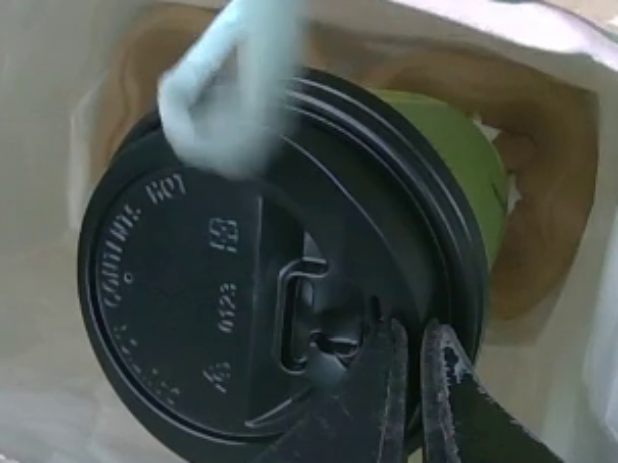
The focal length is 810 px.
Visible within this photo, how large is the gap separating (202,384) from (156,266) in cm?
2.6

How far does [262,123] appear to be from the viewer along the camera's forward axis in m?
0.146

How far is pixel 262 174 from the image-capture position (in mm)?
149

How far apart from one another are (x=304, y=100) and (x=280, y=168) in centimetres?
1.4

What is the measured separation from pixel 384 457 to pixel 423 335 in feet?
0.197

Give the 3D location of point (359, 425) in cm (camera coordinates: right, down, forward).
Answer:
(0.6, 2.3, 9.4)

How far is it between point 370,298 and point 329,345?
0.014 meters

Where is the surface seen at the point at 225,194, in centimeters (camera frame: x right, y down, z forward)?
(-1.5, -0.7, 15.5)

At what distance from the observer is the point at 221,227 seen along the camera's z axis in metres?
0.158

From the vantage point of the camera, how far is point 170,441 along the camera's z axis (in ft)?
0.578

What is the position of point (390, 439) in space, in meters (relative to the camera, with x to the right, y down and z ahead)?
(0.009, 0.023, 0.090)

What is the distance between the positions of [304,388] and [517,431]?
0.074 metres

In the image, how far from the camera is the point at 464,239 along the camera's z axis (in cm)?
14.6

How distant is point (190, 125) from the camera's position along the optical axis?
0.150 metres

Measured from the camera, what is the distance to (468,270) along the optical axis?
0.481ft

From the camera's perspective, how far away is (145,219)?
0.165 meters

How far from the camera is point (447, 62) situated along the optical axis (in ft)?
1.078

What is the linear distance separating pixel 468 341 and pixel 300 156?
0.046 m
